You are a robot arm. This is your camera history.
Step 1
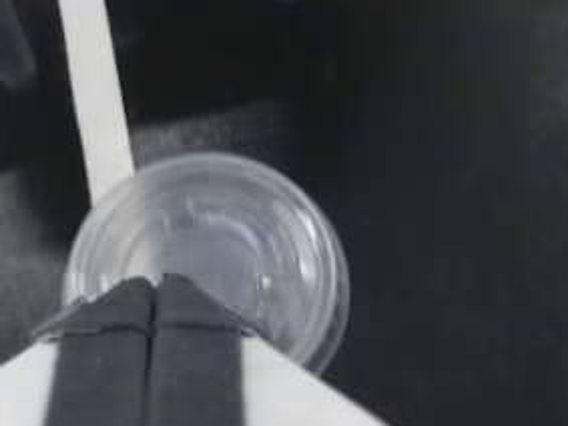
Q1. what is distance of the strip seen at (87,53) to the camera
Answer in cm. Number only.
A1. 25.6

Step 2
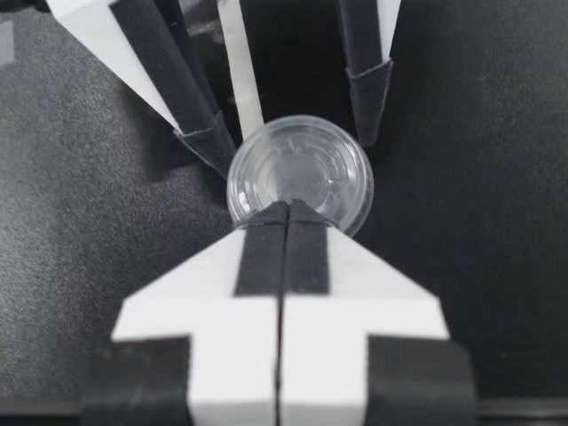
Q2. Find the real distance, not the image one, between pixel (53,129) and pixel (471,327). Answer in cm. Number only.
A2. 17.9

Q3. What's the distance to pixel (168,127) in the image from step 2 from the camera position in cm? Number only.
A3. 22.4

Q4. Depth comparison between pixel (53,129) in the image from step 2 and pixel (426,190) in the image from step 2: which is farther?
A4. pixel (53,129) in the image from step 2

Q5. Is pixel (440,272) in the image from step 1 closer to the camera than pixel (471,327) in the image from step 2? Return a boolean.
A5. false

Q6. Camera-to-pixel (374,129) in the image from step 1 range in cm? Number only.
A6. 24.8

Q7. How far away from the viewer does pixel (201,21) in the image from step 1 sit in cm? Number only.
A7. 25.8

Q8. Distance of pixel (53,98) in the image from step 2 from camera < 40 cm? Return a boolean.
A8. true

